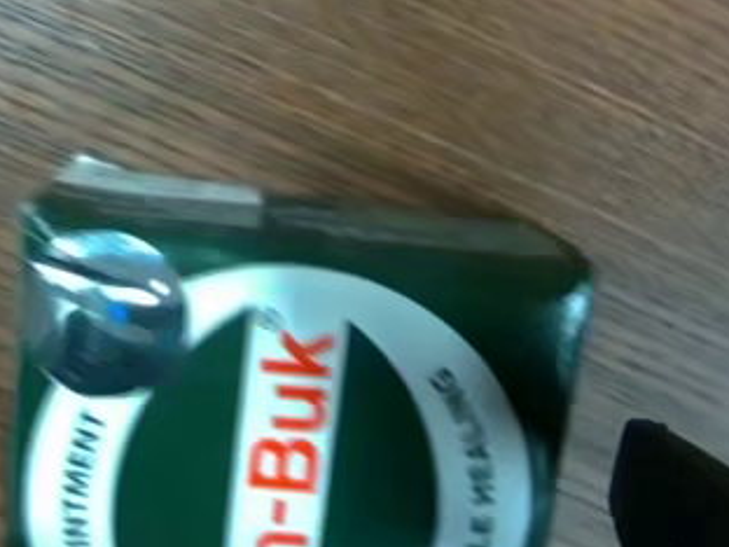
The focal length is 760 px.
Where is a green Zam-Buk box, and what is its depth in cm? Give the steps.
Location: (302, 356)
Endpoints: (19, 382), (565, 413)
Size in pixels = √((565 - 19)² + (413 - 382)²) = 547 px
Actual size ≈ 5.9 cm
Distance = focal length × actual size / size in pixels = 760 × 5.9 / 547 = 8.2 cm
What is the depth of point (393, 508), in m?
0.082
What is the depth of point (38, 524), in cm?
8.2
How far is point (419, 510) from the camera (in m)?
0.083
